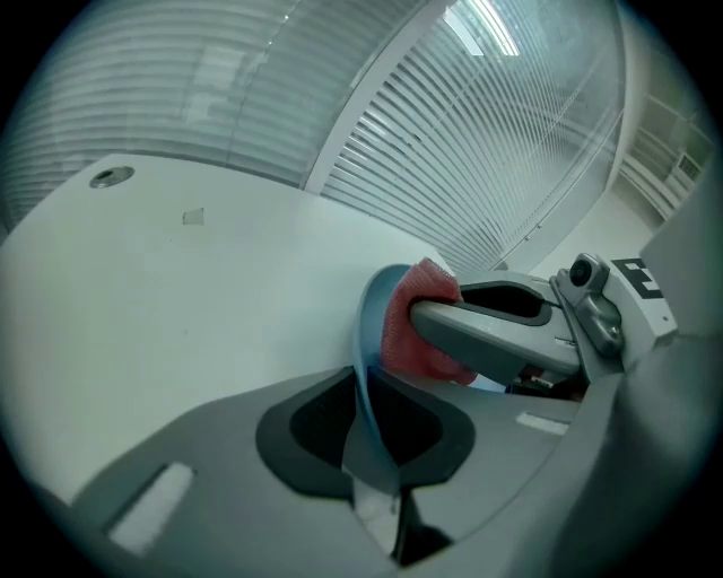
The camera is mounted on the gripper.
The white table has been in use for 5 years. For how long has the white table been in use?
The white table has been in use for 5 years.
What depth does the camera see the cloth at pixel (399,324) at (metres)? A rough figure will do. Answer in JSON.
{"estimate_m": 0.11}
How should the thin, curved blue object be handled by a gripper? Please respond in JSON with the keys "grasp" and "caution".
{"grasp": "Hold it firmly by the rim between the two jaws.", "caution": "Avoid excessive force, so that it neither slips nor becomes damaged."}
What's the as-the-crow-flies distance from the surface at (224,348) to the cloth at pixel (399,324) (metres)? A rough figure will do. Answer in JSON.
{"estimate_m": 0.11}
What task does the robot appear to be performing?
Wiping a blue dish with a cloth
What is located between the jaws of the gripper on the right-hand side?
A reddish cloth
